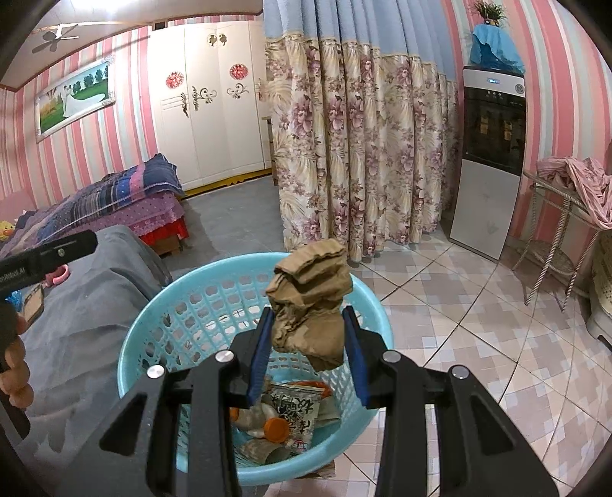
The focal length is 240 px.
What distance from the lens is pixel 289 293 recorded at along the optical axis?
102 millimetres

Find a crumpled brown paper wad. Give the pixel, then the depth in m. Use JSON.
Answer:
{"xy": [310, 302], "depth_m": 0.102}

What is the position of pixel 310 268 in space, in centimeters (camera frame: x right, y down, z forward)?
(0.2, 0.8, 10.3)

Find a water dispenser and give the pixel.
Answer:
(490, 153)

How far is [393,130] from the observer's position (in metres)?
0.846

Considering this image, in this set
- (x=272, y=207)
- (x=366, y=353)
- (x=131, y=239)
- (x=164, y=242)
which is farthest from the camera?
(x=272, y=207)

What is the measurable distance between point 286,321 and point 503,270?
136.3 centimetres

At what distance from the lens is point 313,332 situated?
0.349ft

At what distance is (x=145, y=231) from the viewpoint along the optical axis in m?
1.106

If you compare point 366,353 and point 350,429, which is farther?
point 350,429

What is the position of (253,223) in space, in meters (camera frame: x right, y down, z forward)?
(-0.374, -0.198, 1.640)

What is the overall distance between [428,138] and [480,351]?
921 mm

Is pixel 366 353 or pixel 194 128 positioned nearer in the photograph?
pixel 366 353

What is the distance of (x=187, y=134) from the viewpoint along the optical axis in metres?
2.116

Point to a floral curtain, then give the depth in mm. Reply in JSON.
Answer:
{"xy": [363, 153], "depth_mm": 808}

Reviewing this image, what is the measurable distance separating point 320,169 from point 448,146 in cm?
99.8

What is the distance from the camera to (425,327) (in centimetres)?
74.6

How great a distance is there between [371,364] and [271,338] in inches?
1.93

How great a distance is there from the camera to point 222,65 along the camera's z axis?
1.945 m

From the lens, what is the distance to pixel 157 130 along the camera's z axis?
1903mm
